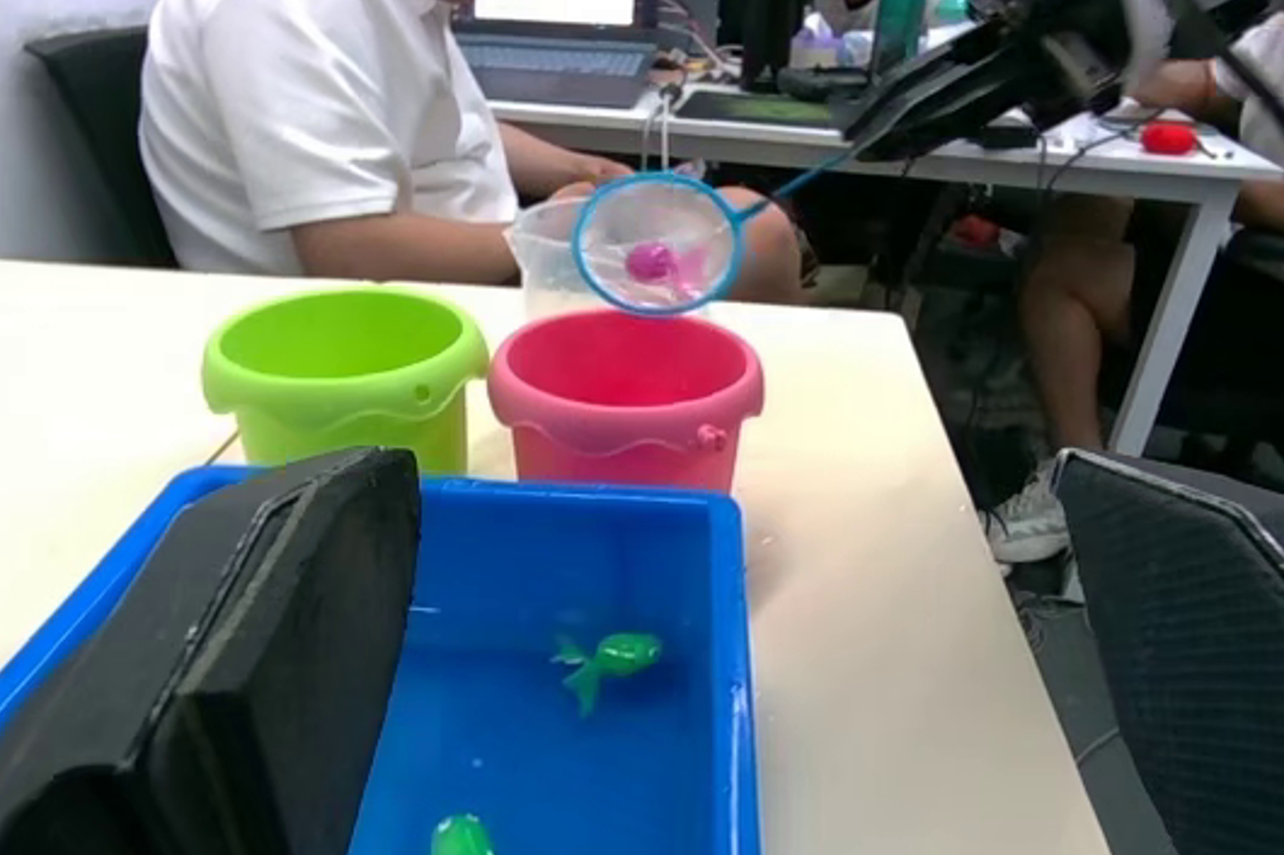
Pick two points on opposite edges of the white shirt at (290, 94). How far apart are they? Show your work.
True size ≈ 31.0 cm
Endpoints: (142, 131), (460, 53)
Size in pixels = sqrt((460 - 142)^2 + (131 - 53)^2) = 327 px
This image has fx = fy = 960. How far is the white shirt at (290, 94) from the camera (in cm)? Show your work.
Depth = focal length * true size / size in pixels = 960 * 31.0 / 327 = 91.0 cm
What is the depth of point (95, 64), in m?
0.872
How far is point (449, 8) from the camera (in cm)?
95.1
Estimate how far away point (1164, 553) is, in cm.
7.9
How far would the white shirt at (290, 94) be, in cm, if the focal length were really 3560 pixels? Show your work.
Depth = focal length * true size / size in pixels = 3560 * 31.0 / 327 = 337.5 cm
